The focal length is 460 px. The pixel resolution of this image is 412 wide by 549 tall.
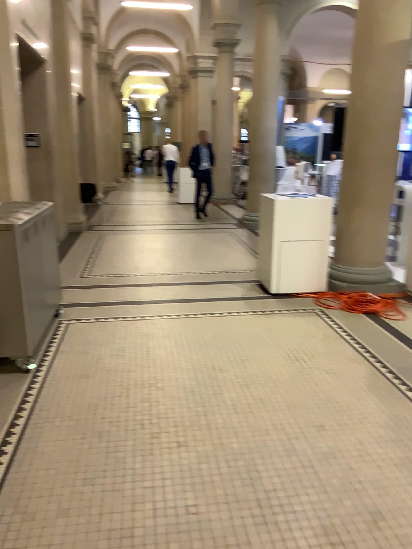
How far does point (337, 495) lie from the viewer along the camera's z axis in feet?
6.51

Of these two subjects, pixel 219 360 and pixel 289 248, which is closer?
pixel 219 360

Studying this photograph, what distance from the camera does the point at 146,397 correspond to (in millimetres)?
2756

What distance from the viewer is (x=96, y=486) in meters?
2.02

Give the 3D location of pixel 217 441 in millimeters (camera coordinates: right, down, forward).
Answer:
(59, 889, 2338)

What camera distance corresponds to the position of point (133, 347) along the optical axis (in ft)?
11.3

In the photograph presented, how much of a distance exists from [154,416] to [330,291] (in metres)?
2.79

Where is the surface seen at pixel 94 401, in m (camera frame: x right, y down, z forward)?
(-0.66, 0.79, 2.70)

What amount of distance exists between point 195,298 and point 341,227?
1.69 meters

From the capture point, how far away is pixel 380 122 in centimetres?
437

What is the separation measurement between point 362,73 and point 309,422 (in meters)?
3.40

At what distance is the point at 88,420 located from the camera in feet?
8.23

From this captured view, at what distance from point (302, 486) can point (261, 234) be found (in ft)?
10.4

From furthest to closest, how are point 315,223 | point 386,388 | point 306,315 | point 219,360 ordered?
point 315,223 > point 306,315 > point 219,360 > point 386,388

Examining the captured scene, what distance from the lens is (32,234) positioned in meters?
3.40

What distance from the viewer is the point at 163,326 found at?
12.7 ft

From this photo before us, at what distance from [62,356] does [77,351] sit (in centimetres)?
12

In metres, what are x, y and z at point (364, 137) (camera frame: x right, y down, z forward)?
(1.55, -1.28, 4.43)

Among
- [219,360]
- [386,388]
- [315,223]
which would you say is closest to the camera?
[386,388]

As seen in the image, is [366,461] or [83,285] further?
[83,285]

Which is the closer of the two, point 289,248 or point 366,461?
point 366,461

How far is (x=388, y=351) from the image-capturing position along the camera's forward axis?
3.39m

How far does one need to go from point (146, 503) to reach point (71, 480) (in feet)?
1.25
